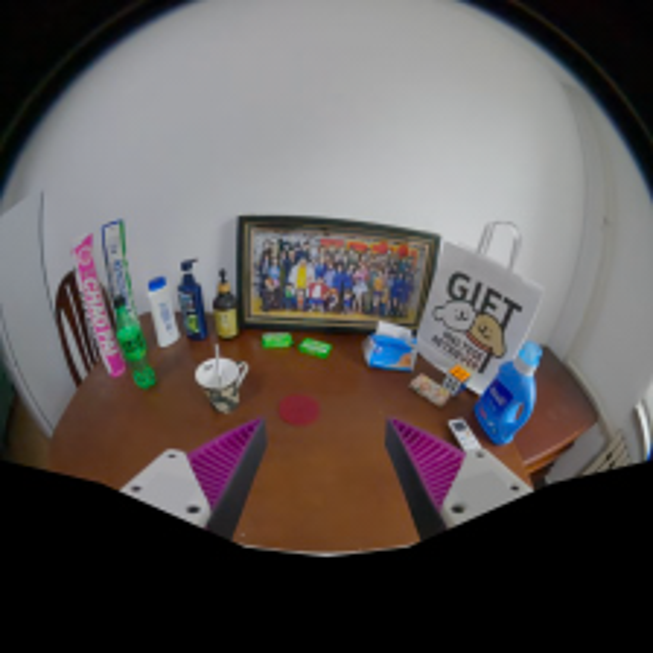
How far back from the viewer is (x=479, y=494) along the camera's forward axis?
2.47 inches

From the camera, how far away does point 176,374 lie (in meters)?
0.578

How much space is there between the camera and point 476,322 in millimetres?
582

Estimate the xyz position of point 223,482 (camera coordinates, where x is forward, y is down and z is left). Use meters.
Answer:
(0.084, 0.065, 0.043)

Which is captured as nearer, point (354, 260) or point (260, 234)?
point (260, 234)

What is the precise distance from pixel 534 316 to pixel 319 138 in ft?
2.463

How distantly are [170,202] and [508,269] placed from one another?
99.4 cm

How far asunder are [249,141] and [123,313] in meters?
0.585

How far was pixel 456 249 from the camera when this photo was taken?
0.581 meters

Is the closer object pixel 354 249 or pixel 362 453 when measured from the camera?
pixel 362 453

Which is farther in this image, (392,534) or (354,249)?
(354,249)

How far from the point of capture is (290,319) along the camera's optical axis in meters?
0.796

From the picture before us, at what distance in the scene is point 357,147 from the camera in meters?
0.621

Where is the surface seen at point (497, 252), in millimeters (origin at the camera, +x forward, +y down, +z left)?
(810, -290, -671)

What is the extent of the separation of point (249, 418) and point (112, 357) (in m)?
0.424

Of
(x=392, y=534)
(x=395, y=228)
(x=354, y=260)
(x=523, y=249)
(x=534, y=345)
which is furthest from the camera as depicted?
(x=523, y=249)

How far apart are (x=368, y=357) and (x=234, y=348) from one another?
38.3cm

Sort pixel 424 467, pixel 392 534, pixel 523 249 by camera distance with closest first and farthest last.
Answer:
pixel 424 467, pixel 392 534, pixel 523 249

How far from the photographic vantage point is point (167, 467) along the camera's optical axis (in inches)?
3.10

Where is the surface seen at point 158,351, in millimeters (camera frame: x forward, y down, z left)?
(643, 77, 505)

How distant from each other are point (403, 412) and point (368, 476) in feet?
0.637

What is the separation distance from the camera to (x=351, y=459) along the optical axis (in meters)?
0.447

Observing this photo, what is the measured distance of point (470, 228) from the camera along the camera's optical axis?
76.5 cm
